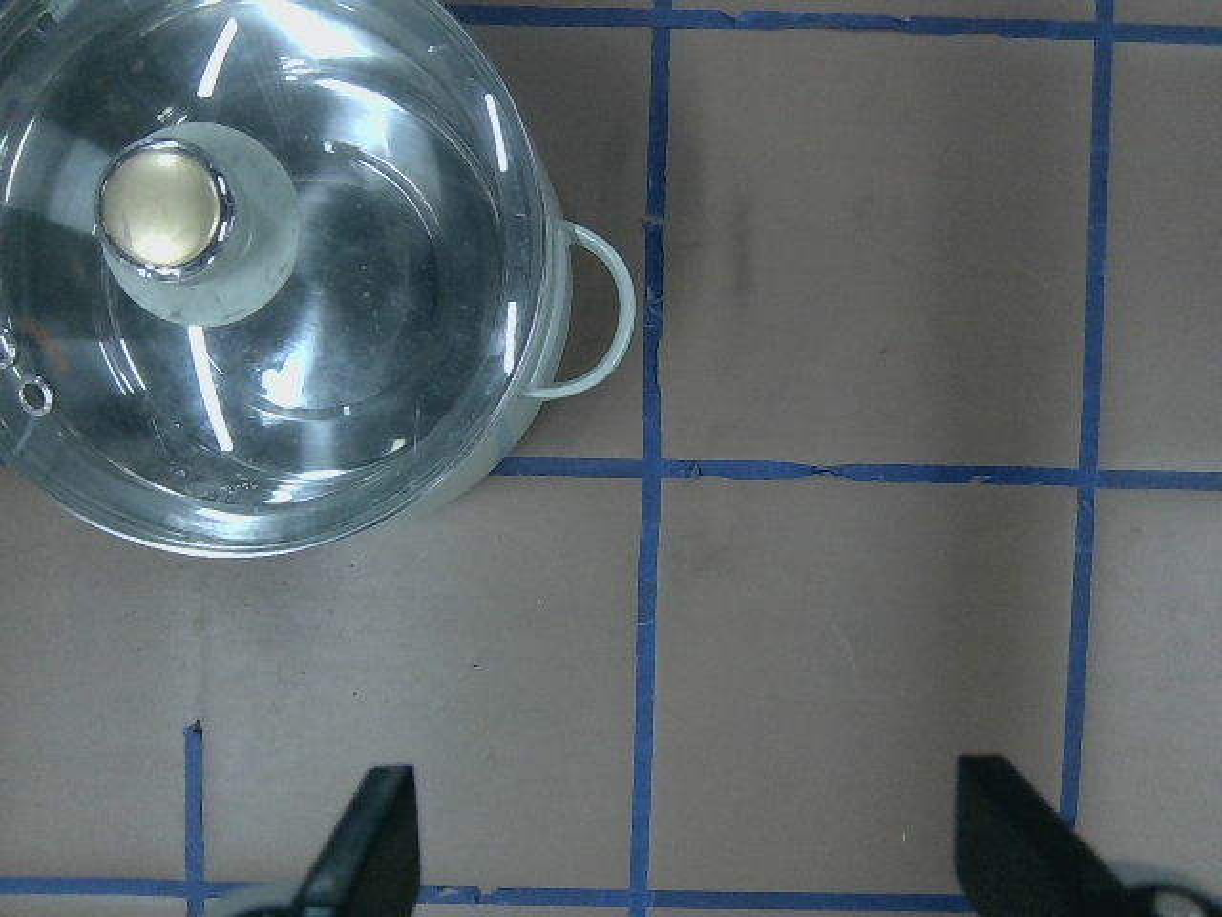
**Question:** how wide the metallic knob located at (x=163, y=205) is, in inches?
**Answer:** about 1.6 inches

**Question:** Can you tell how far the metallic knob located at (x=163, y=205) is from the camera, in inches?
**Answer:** about 10.9 inches

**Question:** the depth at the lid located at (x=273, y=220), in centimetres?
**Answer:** about 30.3 centimetres

